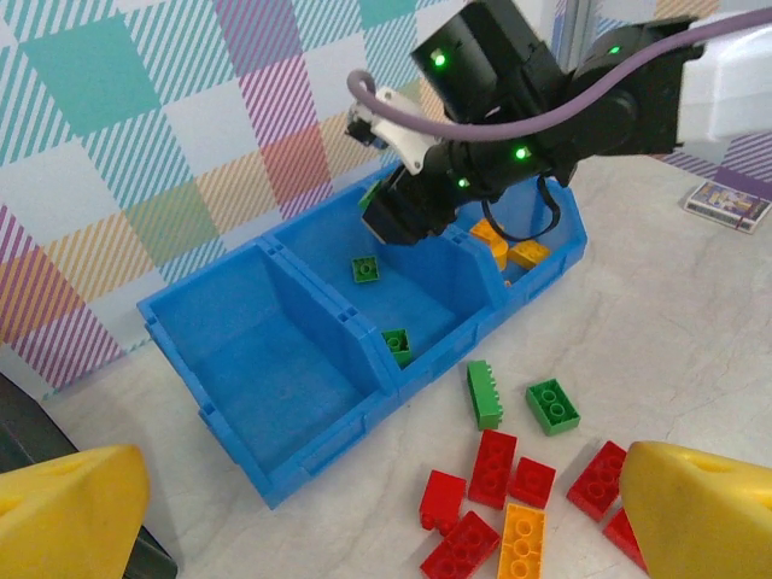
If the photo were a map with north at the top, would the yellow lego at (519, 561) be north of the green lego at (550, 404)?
no

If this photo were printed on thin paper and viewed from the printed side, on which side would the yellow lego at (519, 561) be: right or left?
right

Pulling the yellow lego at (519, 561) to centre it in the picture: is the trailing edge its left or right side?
right

